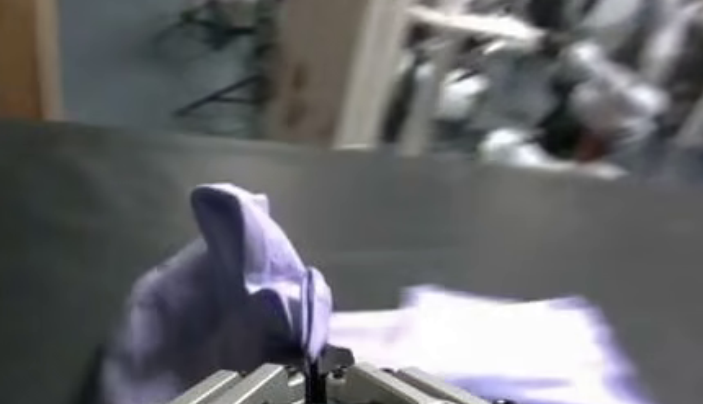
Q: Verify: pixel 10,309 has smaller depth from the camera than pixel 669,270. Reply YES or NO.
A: YES
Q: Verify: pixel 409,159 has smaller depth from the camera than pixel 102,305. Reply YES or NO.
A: NO
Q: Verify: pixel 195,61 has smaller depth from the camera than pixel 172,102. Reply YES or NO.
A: NO
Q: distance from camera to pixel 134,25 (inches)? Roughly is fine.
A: approximately 129 inches
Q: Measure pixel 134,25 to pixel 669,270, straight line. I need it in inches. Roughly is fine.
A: approximately 132 inches
